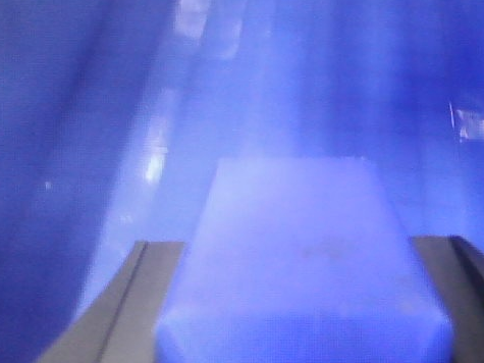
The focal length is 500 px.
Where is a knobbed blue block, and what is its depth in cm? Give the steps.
Position in the image: (303, 295)
Edges: (175, 277), (427, 277)
Span in the image = 427 - 175 = 252 px
Physical span ≈ 3.9 cm
Distance = focal length · physical span / span in the image = 500 · 3.9 / 252 = 7.7 cm
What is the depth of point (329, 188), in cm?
10.1
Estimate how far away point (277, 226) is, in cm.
8.9
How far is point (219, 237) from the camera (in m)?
0.087
